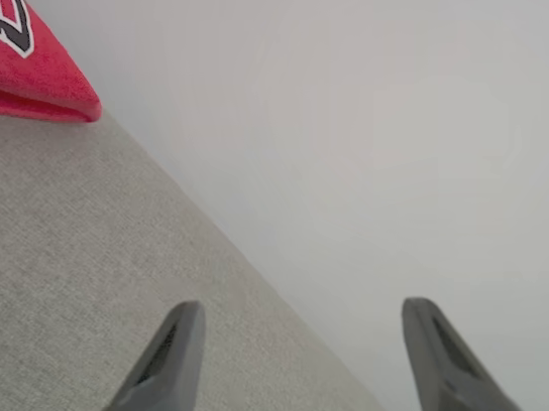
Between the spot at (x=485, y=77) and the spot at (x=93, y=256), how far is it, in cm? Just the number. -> 39.3
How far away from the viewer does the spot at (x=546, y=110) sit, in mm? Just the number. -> 492
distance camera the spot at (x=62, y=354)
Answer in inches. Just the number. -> 9.2
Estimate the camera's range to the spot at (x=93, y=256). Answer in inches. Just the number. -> 11.4
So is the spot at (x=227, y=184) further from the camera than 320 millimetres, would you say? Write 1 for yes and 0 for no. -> 1
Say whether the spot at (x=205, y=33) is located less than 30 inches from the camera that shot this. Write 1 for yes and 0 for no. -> 1
